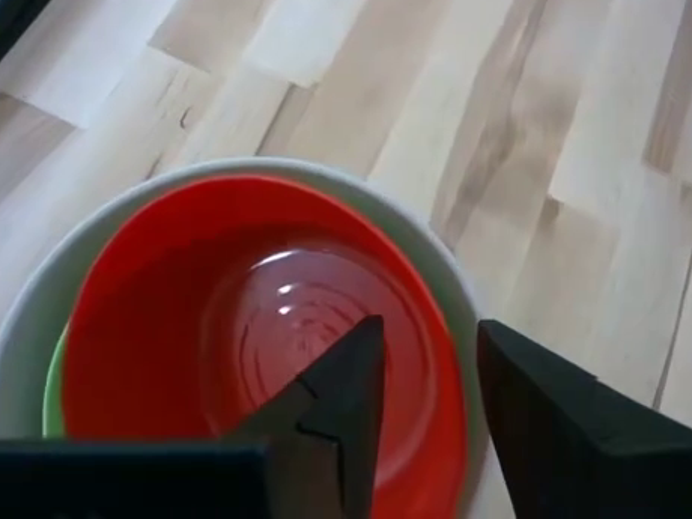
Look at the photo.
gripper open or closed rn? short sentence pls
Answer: The gripper is open.
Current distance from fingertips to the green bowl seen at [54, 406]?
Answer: Approximately 11.7 centimeters.
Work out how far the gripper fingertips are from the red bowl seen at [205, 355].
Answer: About 11.3 centimeters straight-line.
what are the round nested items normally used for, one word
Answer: Food
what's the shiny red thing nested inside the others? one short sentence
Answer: It's a red bowl.
